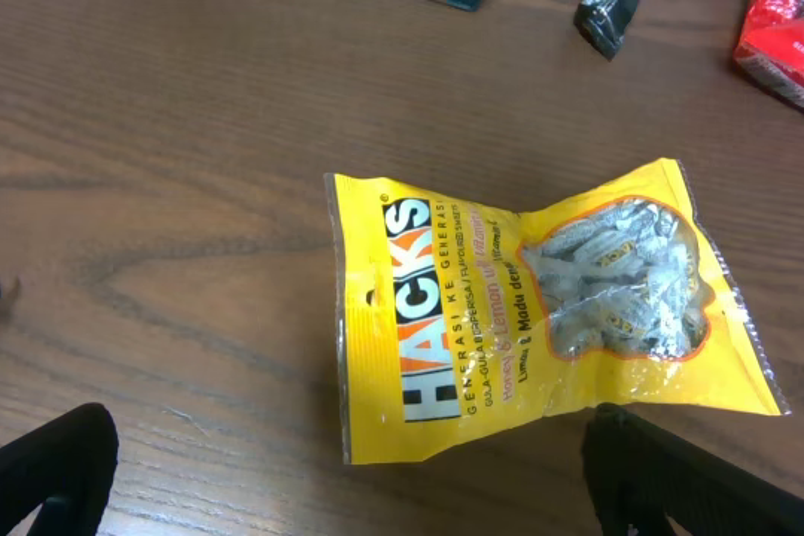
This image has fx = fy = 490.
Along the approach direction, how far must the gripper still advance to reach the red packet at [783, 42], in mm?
Looks like 201 millimeters.
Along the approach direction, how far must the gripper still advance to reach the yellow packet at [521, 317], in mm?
Looks like 81 millimeters.
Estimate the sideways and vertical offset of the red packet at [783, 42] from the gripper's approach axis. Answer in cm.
Shift 22.2 centimeters right and 7.3 centimeters up.
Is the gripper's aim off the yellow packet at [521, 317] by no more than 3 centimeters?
no
